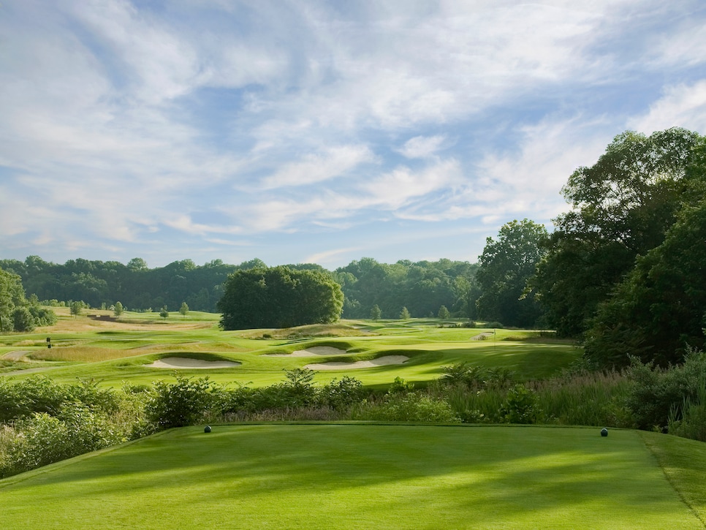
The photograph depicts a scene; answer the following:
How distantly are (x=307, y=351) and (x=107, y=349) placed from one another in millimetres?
12234

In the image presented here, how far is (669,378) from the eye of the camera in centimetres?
1096

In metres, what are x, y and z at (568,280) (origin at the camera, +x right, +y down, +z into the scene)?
(11.67, 0.83, 33.09)

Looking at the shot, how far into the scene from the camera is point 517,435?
832 cm

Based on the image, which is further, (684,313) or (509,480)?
(684,313)

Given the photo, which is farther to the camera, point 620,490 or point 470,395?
point 470,395

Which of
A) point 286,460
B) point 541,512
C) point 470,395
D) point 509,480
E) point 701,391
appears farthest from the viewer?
point 470,395

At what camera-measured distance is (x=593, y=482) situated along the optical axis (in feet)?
18.2

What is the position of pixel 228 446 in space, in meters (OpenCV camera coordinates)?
(-1.57, 2.29, 7.70)

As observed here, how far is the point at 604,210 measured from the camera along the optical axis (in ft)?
112

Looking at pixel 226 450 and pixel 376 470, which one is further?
pixel 226 450

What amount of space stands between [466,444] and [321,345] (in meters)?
26.6

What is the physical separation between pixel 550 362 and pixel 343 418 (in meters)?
13.9

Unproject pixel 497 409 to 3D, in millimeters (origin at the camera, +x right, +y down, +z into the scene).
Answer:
(2852, 2859, 12055)

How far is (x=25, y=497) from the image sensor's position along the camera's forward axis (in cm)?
526

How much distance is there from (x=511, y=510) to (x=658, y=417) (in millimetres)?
7204

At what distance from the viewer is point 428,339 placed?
42875mm

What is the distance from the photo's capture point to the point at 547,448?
7.30 meters

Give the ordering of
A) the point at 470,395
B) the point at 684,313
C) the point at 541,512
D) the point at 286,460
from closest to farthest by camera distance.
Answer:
1. the point at 541,512
2. the point at 286,460
3. the point at 470,395
4. the point at 684,313

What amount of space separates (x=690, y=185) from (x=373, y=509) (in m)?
27.4

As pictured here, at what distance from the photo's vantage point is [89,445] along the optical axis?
9.67m

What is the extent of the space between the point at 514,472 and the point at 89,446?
22.6 feet

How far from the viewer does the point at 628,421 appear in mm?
10477
